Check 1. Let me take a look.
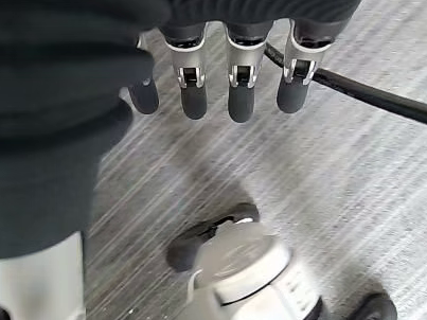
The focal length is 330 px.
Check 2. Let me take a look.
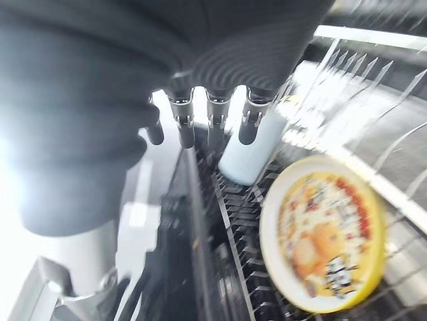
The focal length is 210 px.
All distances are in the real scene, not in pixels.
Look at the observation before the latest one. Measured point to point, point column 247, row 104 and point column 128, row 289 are 0.50 metres apart.
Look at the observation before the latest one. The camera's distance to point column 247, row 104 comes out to 0.20 metres.
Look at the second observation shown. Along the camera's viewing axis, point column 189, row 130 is 0.16 metres out.
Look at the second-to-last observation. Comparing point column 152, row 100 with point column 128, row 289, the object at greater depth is point column 128, row 289.
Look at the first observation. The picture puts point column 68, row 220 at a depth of 0.06 metres.
